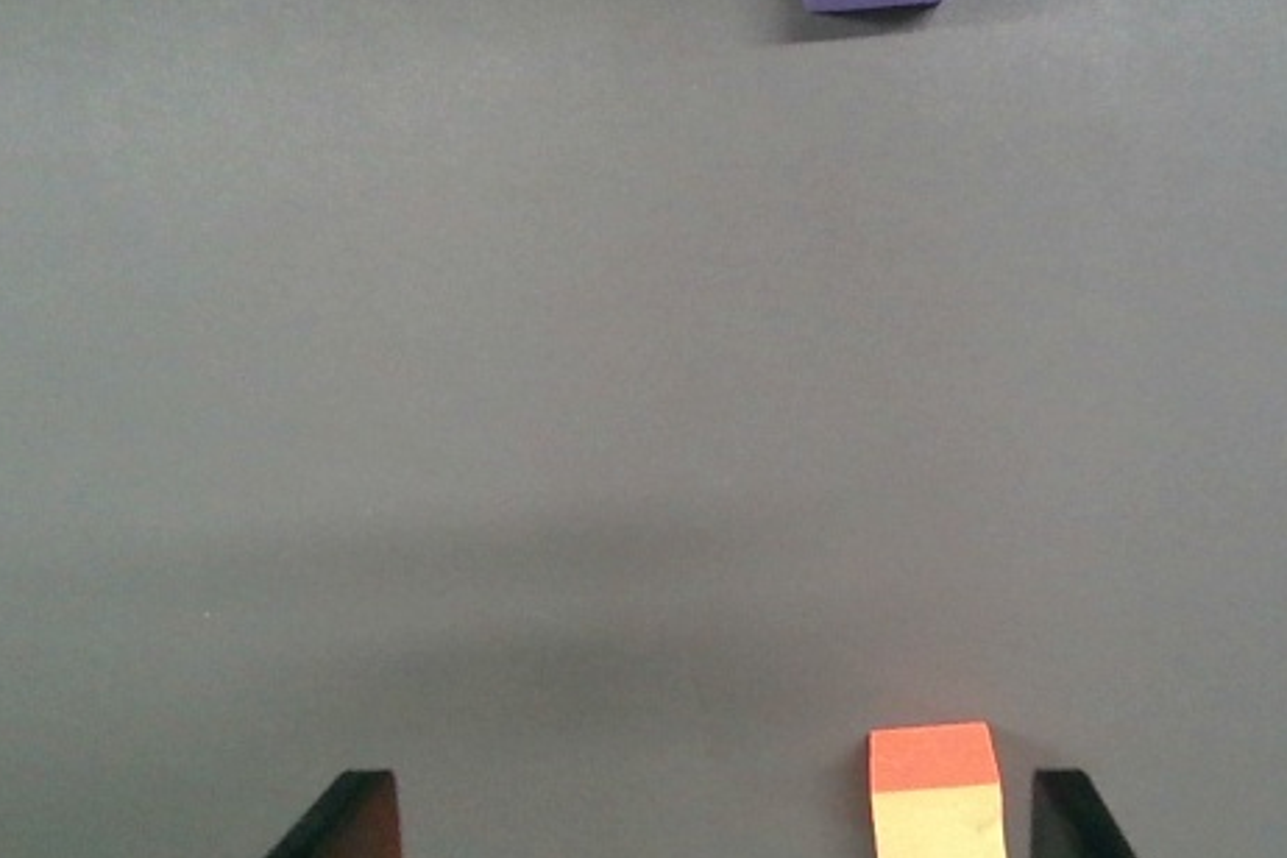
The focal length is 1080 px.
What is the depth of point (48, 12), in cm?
52.0
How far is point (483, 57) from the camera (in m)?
0.507
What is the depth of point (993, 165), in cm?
49.8
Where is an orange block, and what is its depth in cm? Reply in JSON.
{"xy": [934, 773], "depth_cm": 51.7}
